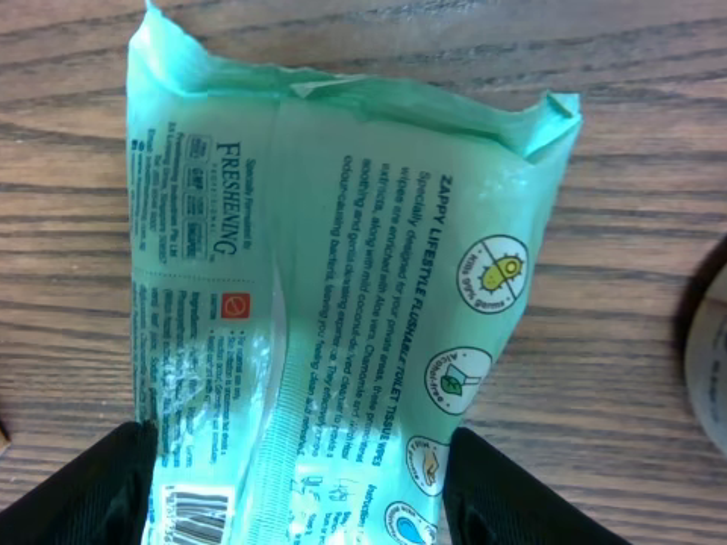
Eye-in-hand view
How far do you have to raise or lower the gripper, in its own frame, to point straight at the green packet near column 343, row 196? up by 4.8 centimeters
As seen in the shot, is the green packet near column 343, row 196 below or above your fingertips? above
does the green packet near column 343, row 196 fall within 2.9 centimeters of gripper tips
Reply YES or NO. NO
